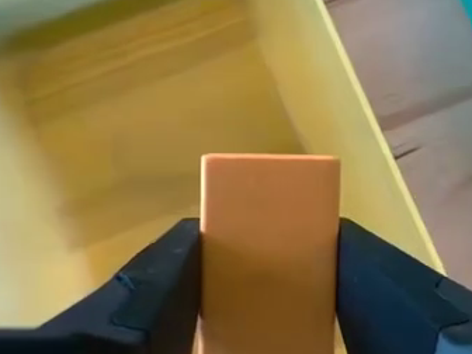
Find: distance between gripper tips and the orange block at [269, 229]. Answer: That's about 1.6cm.
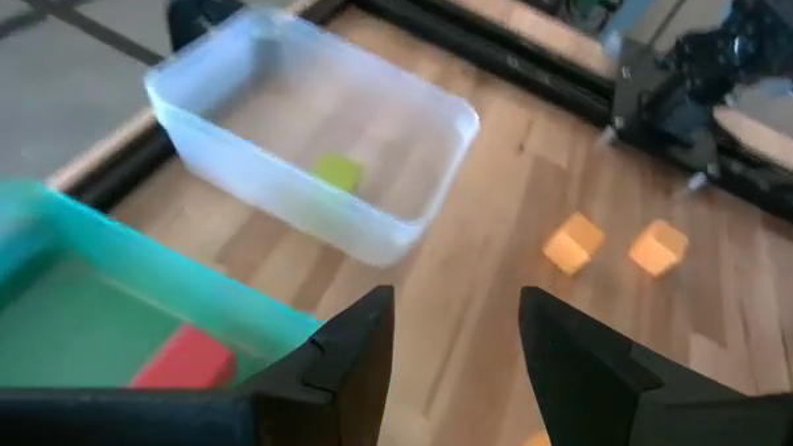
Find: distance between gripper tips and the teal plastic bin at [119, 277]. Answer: That's about 22.4cm.
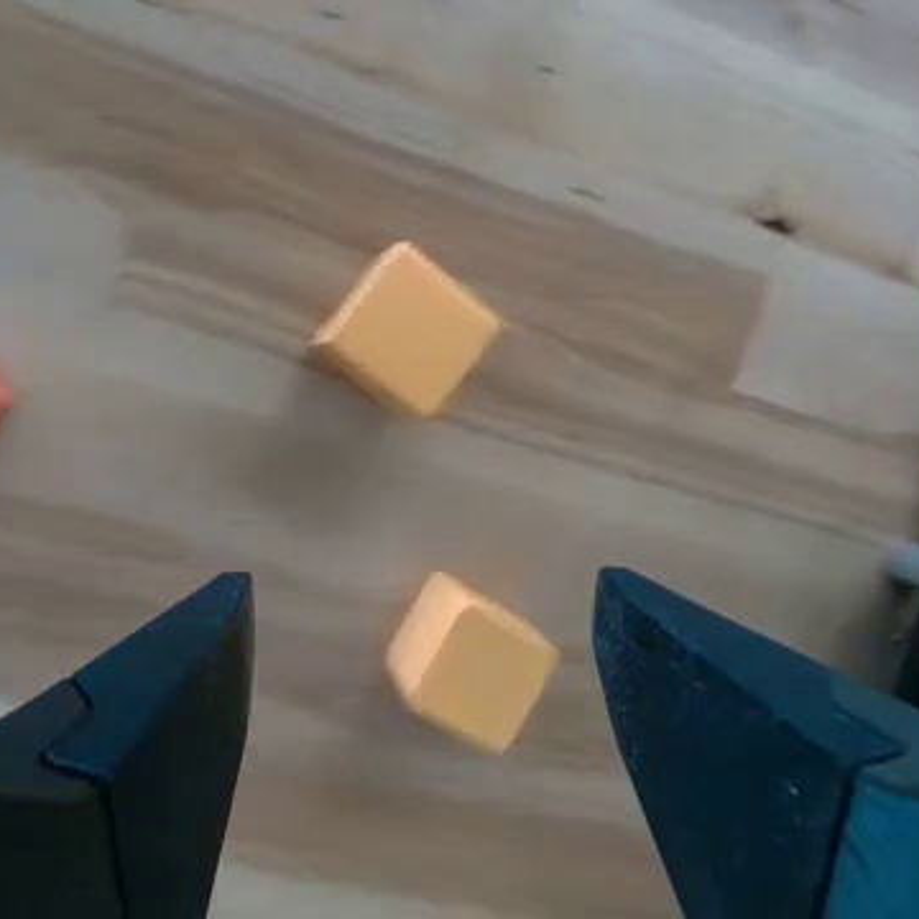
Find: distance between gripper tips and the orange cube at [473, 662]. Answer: That's about 10.1cm.
